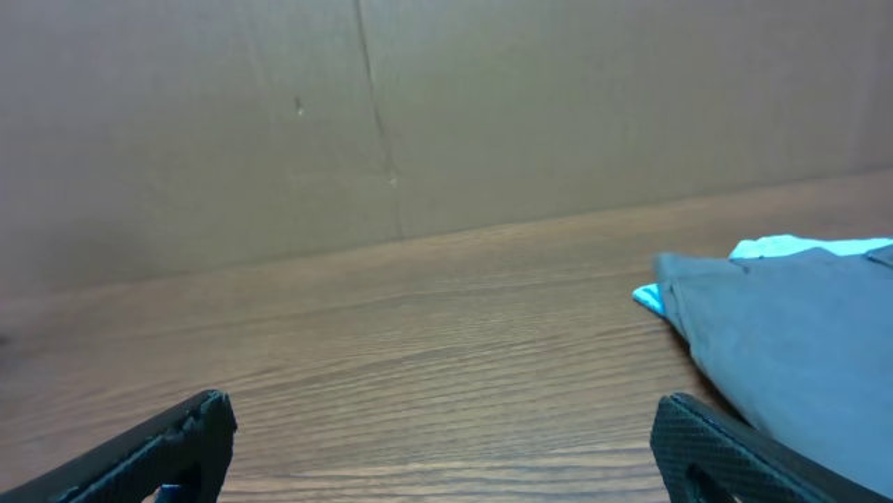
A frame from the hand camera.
### How far is the grey garment located at (x=783, y=320) in front of your fingers, counting only the direction they point?
18.9 centimeters

### Tell me the sideways distance I'd have to cover to line up with the grey garment located at (x=783, y=320).
23.3 centimeters to the right

